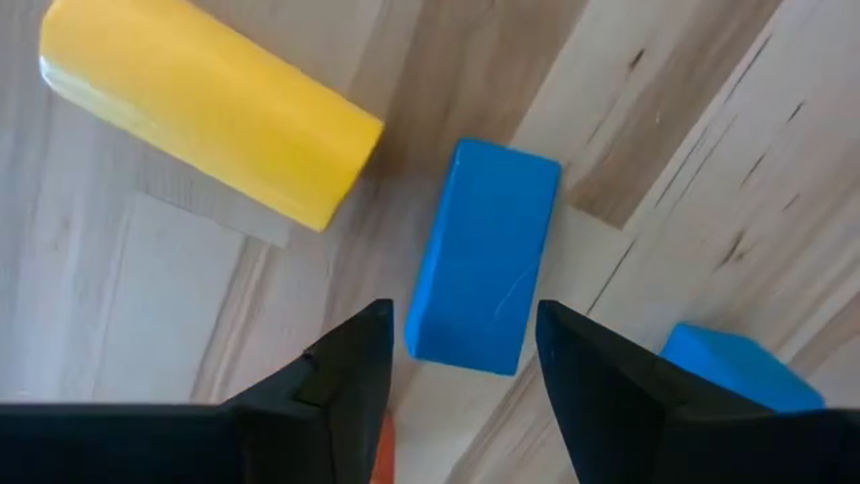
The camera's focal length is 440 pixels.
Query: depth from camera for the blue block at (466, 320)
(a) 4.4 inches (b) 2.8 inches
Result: (a) 4.4 inches
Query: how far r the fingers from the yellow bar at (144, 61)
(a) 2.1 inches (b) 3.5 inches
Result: (b) 3.5 inches
